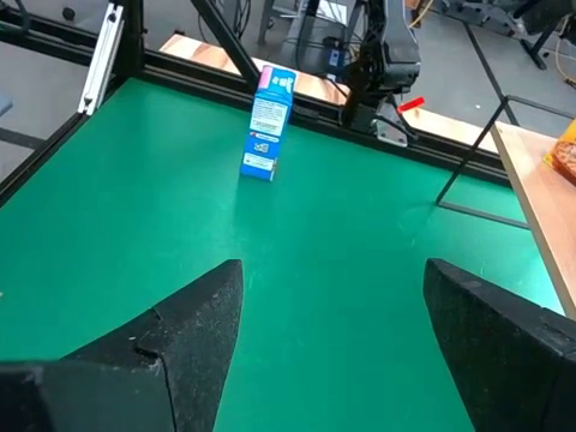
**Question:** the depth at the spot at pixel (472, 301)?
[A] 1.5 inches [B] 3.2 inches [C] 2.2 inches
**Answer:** [B]

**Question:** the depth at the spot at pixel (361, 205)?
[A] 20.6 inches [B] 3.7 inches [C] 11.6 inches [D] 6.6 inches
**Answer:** [A]

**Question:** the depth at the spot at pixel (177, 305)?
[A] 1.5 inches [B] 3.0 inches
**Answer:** [B]

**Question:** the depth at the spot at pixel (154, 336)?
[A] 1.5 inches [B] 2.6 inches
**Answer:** [B]

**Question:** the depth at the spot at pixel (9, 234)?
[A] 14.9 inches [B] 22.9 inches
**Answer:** [A]

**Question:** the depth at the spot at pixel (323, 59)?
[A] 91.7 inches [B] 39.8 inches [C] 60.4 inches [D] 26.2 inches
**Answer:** [A]

